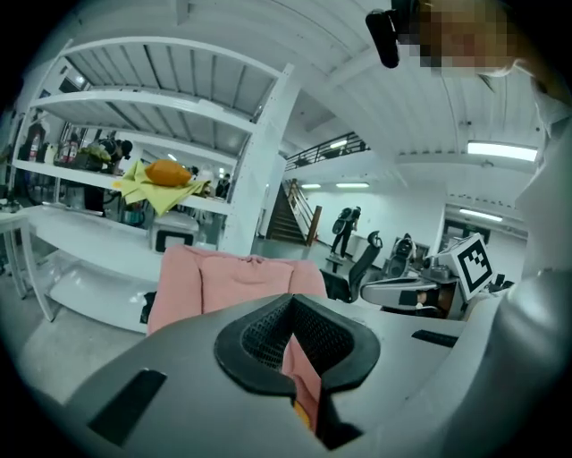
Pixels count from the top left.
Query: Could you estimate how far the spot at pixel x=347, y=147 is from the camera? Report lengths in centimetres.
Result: 349.7 cm
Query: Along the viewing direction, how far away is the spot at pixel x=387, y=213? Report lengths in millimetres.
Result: 3108 mm
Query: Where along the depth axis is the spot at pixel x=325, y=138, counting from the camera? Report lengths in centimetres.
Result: 395.6 cm
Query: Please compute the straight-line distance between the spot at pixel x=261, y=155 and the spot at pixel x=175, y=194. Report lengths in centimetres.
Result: 76.1 cm
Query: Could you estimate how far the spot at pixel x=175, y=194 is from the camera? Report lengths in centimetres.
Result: 46.1 cm
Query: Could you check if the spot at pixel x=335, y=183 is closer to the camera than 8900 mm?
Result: yes
